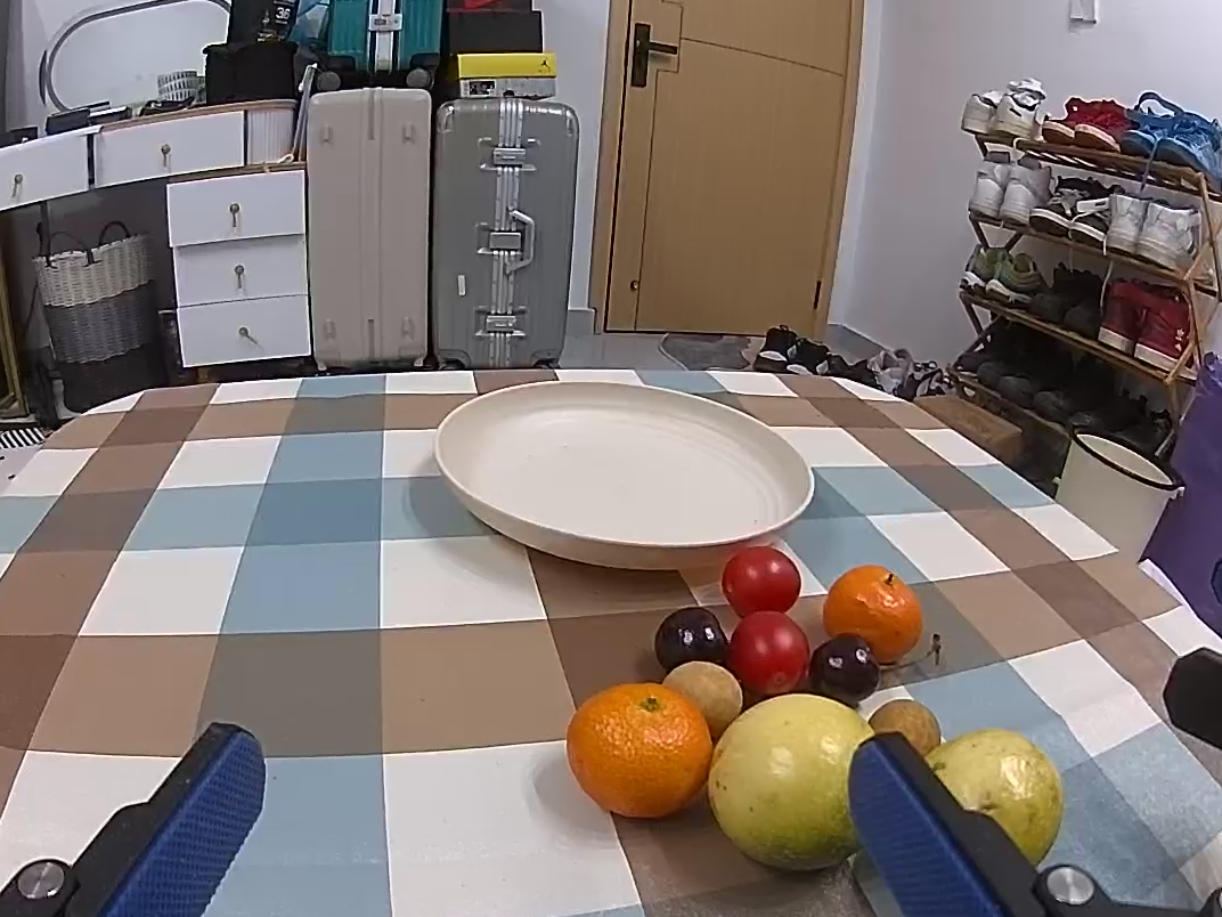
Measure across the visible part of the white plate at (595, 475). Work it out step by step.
Physical size ≈ 19.4 cm
Edges: (438, 460), (812, 491)
Size in the image = √((812 - 438)² + (491 - 460)²) = 375 px
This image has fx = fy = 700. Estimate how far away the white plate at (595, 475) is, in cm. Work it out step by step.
Distance from the camera = focal length × physical size / size in the image = 700 × 19.4 / 375 = 36.2 cm
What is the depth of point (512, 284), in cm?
163.9
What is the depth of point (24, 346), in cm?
153.8
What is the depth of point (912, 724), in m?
0.20
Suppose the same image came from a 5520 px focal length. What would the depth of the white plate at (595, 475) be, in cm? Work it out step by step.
Distance from the camera = focal length × physical size / size in the image = 5520 × 19.4 / 375 = 285.6 cm
